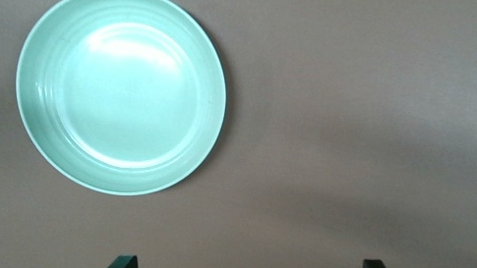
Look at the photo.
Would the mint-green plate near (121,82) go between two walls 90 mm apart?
no
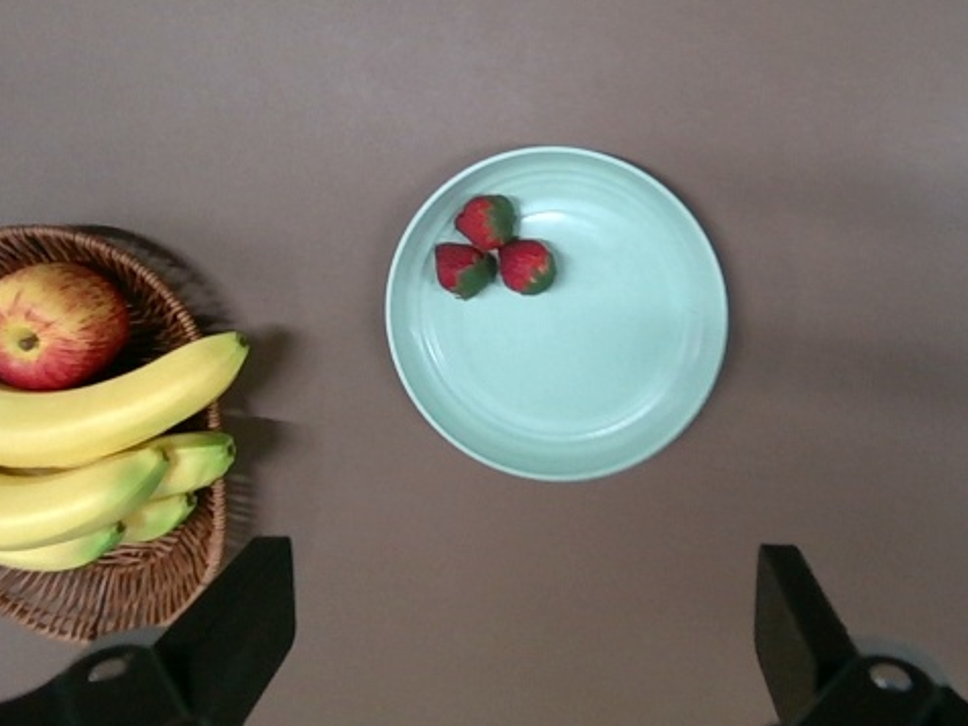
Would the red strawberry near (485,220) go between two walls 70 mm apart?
yes
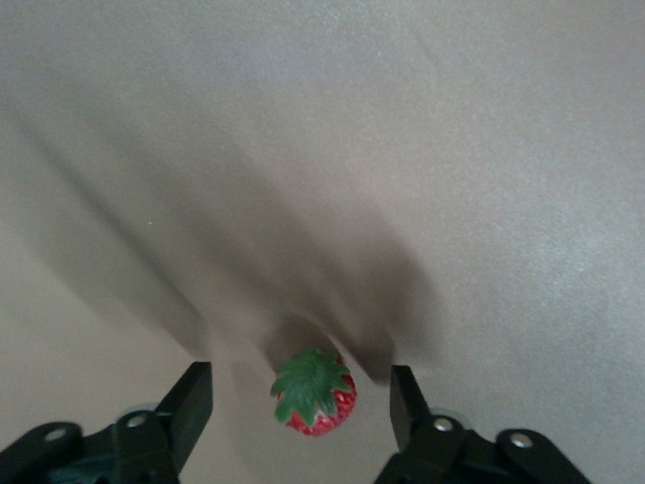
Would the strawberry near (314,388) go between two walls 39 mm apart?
yes
